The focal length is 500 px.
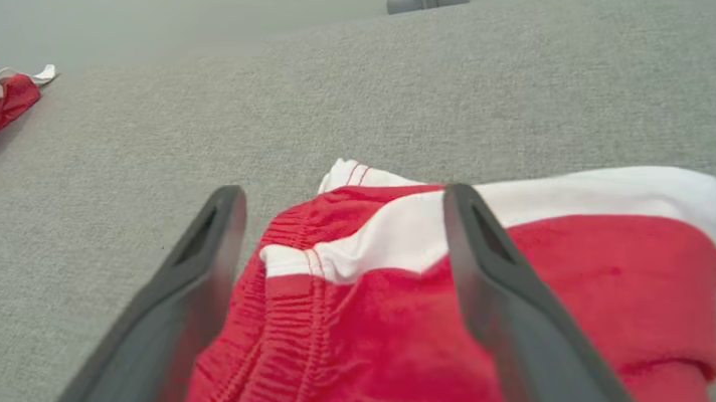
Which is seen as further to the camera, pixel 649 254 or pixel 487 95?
pixel 487 95

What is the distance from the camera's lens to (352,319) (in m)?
0.15

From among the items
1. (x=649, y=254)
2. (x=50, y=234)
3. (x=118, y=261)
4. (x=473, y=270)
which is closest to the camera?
(x=473, y=270)

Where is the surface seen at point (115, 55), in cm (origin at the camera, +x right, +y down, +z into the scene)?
(-43.5, -26.0, 84.2)

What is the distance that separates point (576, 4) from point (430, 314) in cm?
26.5

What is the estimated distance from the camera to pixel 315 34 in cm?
39.3

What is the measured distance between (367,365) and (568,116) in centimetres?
16.5

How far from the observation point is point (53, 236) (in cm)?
28.9

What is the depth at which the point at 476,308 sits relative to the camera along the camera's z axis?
89 millimetres

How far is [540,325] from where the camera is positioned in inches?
3.00

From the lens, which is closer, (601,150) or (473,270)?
(473,270)

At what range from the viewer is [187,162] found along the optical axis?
0.979ft

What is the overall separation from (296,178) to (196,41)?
0.62m

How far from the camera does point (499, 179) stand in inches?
8.89

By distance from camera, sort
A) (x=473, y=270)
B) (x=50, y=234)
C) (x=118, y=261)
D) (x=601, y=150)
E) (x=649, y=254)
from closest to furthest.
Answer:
(x=473, y=270) < (x=649, y=254) < (x=601, y=150) < (x=118, y=261) < (x=50, y=234)

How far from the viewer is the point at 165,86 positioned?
385 millimetres

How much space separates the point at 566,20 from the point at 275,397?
27.9 cm

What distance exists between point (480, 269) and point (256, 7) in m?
0.72

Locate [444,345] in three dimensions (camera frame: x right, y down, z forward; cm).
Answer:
(2.2, 3.7, 13.4)

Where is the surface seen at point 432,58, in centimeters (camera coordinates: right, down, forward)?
(4.7, -8.9, 30.6)

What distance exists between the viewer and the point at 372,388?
0.14 m

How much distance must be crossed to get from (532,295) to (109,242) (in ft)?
0.83

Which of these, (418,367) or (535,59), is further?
(535,59)
